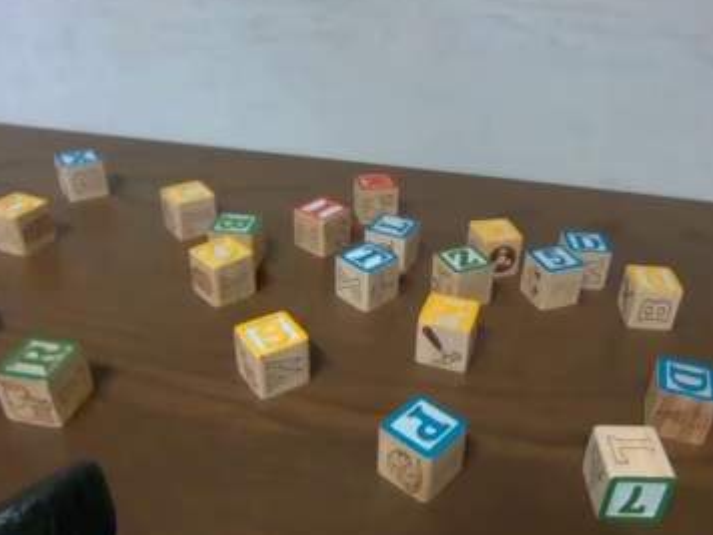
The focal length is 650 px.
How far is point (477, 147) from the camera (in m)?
0.606
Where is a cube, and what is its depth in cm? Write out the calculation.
Pixel: (45, 371)
Edge pixels: (43, 337), (43, 425)
Size in the image = 425 - 337 = 88 px
Actual size ≈ 4.3 cm
Depth = focal length · actual size / size in the image = 650 · 4.3 / 88 = 31.8 cm
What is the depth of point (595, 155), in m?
0.598
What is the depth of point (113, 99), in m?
0.618
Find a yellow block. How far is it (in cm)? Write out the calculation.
Pixel: (449, 311)
Edge pixels: (424, 307), (475, 317)
Size in the image = √((475 - 424)² + (317 - 307)²) = 52 px
Actual size ≈ 3.0 cm
Depth = focal length · actual size / size in the image = 650 · 3.0 / 52 = 37.5 cm
